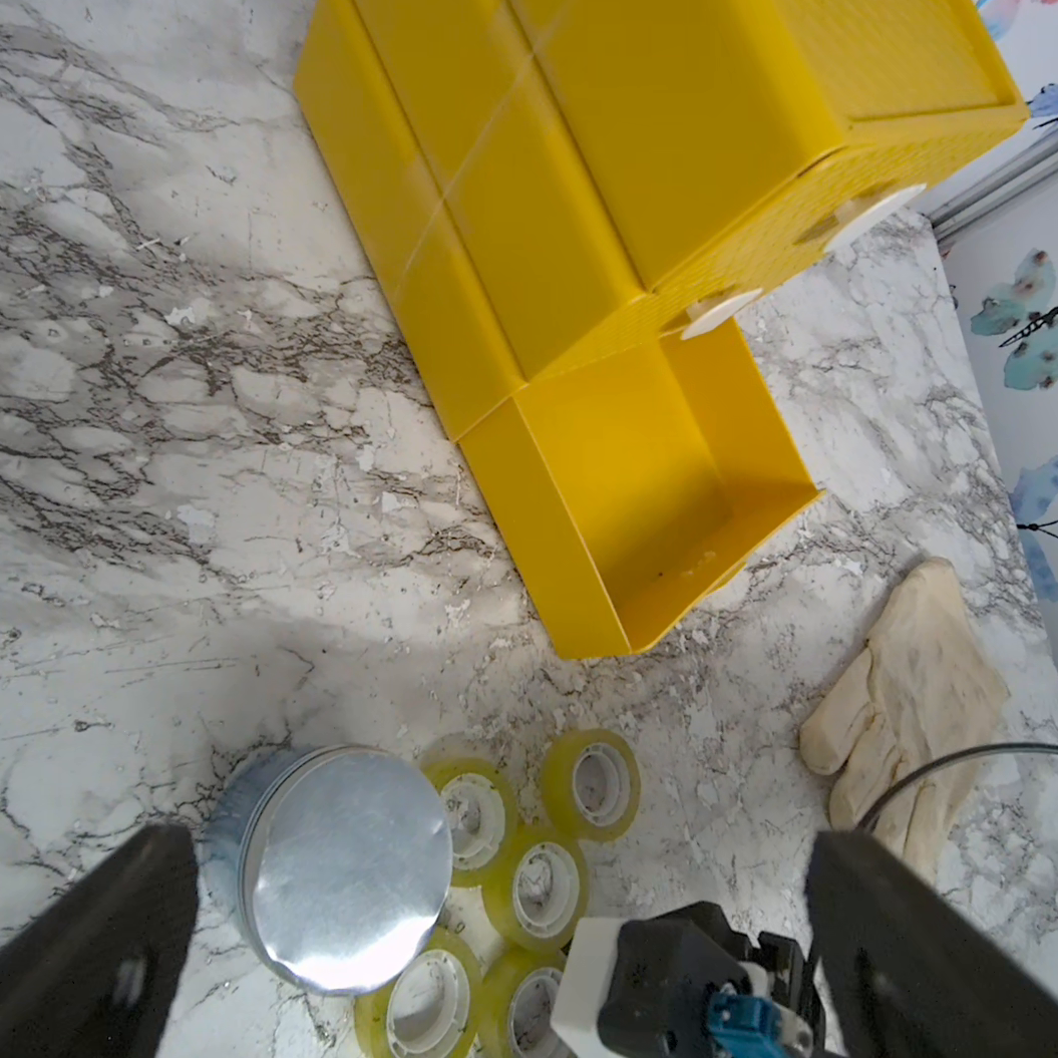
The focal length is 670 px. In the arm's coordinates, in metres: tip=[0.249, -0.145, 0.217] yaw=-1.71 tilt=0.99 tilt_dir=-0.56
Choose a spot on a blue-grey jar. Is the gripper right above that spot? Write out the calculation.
Blue-grey jar: pixel (343, 865)
Where the gripper would land: (269, 820)
Offset right in the image ≈ 0.022 m
Offset up in the image ≈ -0.011 m
Image right, in the arm's axes = (cos(yaw), sin(yaw)) = (cos(-1.71), sin(-1.71)) = (-0.139, -0.990)
Image up, in the arm's axes = (-sin(yaw), cos(yaw)) = (0.990, -0.139)
Move = offset right * image right + offset up * image up = 0.022 * (-0.139, -0.990) + (-0.011) * (0.990, -0.139) = (-0.014, -0.020) m
Goal = tip + move = (0.249, -0.145) + (-0.014, -0.020) = (0.235, -0.165) m
Length of the move = sqrt((-0.014)^2 + (-0.020)^2) = 0.024 m
Lined up (within 0.02 m)? 0.024 >= 0.02, so no
